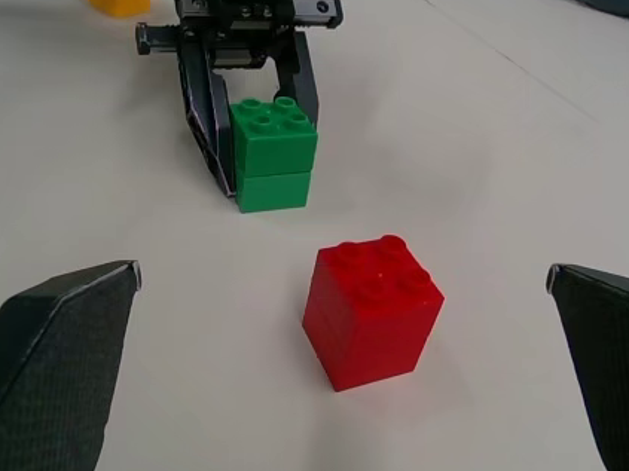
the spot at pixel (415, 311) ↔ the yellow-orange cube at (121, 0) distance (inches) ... 12.2
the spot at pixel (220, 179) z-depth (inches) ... 10.0
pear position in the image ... Not in the image.
